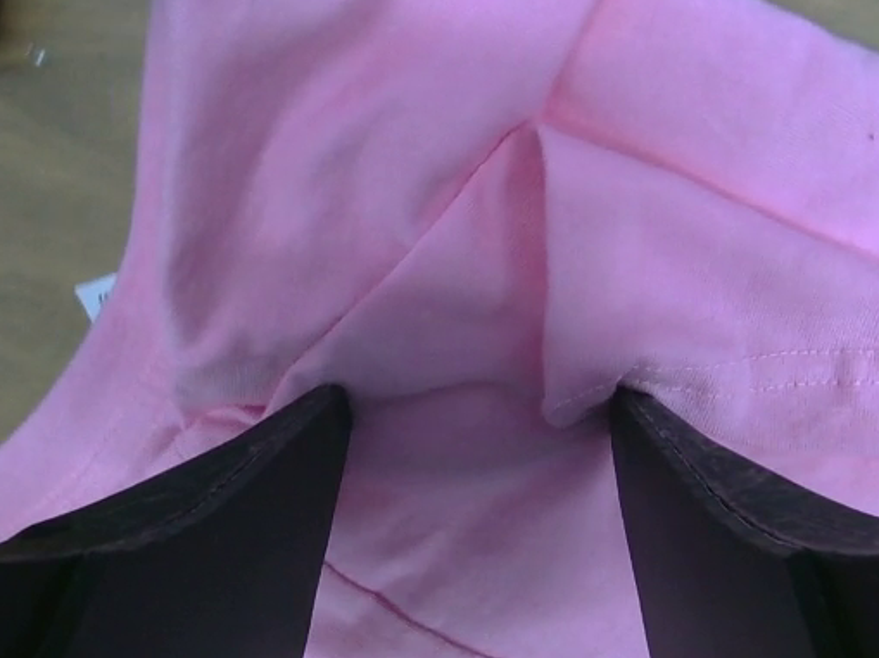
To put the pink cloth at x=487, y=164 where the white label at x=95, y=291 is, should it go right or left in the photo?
left
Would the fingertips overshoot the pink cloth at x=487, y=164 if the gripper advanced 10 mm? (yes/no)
no
